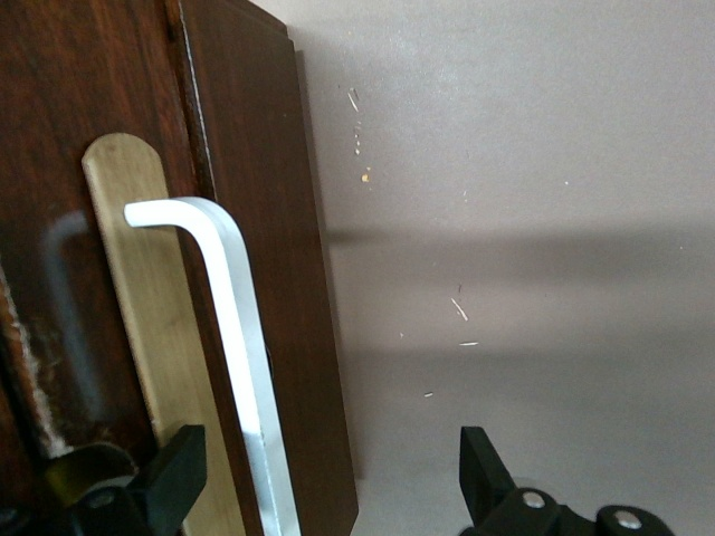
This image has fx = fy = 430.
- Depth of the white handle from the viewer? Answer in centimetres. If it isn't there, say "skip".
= 13.4
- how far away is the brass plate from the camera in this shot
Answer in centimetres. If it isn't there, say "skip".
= 13.2
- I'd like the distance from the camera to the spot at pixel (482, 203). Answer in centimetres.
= 25.3
